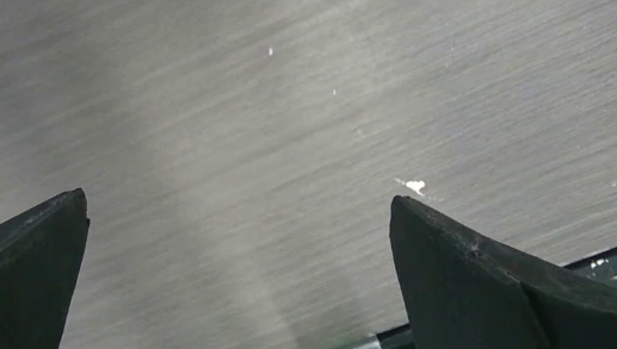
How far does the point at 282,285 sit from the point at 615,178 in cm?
22.8

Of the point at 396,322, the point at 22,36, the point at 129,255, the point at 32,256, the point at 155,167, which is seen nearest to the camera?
the point at 32,256

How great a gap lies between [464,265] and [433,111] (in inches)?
9.10

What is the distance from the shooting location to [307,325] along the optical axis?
0.377m

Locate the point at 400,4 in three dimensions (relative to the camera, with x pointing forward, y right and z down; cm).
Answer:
(29.6, 5.1, -9.7)

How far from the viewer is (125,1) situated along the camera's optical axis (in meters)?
0.275

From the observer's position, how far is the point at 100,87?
0.292 m

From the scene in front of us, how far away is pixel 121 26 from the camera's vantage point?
280mm

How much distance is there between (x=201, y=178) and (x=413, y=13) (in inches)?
6.33

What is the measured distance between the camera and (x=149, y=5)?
27.8cm

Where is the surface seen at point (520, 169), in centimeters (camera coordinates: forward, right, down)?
(34.7, 13.4, -0.4)

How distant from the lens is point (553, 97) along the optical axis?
1.082 feet

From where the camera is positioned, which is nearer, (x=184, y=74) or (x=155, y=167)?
(x=184, y=74)

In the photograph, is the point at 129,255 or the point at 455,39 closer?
the point at 455,39

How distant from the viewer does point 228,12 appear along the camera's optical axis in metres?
0.285

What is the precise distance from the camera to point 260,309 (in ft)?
1.203

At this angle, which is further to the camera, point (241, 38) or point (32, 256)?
point (241, 38)

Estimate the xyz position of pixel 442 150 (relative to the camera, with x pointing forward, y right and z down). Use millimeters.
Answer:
(335, 82, -15)

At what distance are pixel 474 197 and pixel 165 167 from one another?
0.200 m

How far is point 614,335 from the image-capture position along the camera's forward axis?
0.065 metres

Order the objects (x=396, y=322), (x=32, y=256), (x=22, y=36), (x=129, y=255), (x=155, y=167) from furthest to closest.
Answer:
1. (x=396, y=322)
2. (x=129, y=255)
3. (x=155, y=167)
4. (x=22, y=36)
5. (x=32, y=256)

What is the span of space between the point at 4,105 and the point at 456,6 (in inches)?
10.75
